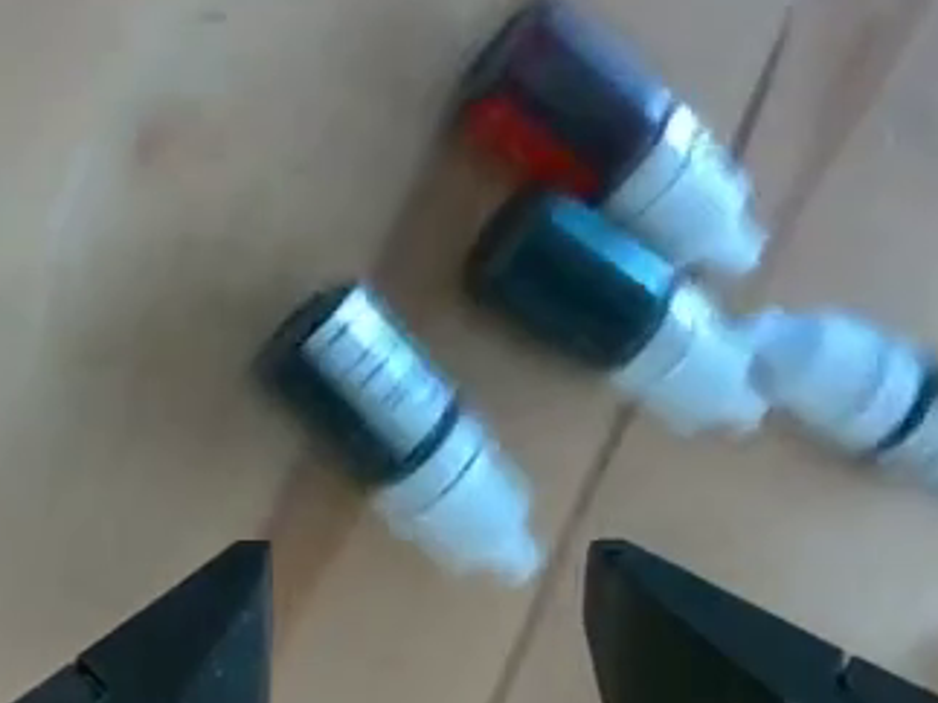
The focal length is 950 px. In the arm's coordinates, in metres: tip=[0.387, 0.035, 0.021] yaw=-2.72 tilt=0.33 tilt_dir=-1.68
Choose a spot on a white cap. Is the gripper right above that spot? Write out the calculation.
White cap: at (454, 506)
Spot straight below the gripper: (395, 545)
Offset right in the image: about 0.005 m
Offset up in the image: about 0.008 m
Image right, in the arm's axes = (cos(yaw), sin(yaw)) = (cos(-2.72), sin(-2.72)) = (-0.912, -0.409)
Image up, in the arm's axes = (-sin(yaw), cos(yaw)) = (0.409, -0.912)
Move = offset right * image right + offset up * image up = 0.005 * (-0.912, -0.409) + 0.008 * (0.409, -0.912) = (-0.001, -0.009) m
Target = tip + move = (0.387, 0.035) + (-0.001, -0.009) = (0.386, 0.026) m
Length of the move = sqrt((-0.001)^2 + (-0.009)^2) = 0.009 m
Lined up (within 0.02 m)? 0.009 < 0.02, so yes
